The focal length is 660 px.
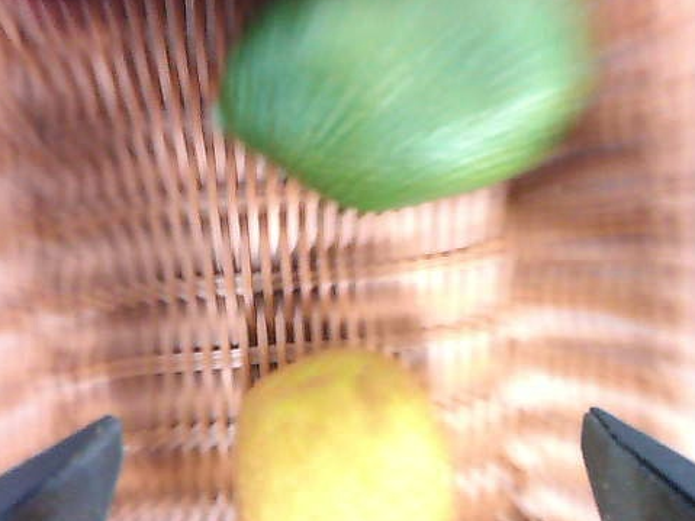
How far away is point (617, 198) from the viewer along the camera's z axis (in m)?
0.163

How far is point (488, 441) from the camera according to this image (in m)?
0.216

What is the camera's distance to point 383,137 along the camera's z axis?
0.521 feet

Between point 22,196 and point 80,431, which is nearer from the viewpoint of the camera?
point 80,431

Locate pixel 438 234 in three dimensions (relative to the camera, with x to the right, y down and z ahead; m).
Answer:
(0.029, -0.008, 0.209)

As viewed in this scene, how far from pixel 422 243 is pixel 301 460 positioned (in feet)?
0.265

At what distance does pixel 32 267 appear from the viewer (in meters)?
0.192

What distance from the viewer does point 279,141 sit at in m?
0.167

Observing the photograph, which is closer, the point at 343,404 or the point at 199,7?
the point at 343,404

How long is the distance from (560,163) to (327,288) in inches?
3.11

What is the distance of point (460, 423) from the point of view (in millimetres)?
215

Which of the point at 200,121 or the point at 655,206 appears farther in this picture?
the point at 200,121

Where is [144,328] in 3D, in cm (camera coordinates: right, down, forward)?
(-6.3, 2.1, 20.4)

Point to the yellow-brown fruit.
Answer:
(344, 481)

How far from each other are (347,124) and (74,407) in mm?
122

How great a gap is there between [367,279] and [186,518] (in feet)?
0.314

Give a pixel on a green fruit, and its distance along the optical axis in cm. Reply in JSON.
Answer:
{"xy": [409, 68], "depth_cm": 15.4}

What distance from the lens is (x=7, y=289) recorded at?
18.3 centimetres

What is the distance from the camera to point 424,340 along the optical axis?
21.2cm
